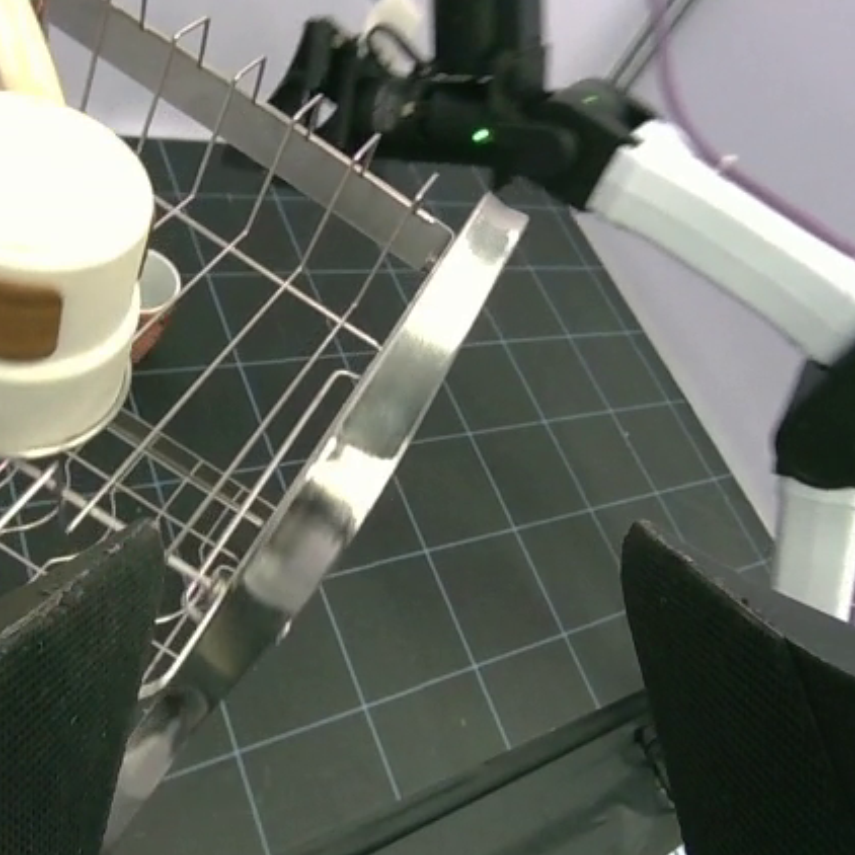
- If the gripper moved sideways into the handle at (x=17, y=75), which side of the gripper, right or left, would trail behind the contact, as the camera sees it?
1) left 2) right
- 2) right
- The handle would linger in the frame longest under a pan in which direction, right or left?
1) right 2) left
- 2) left
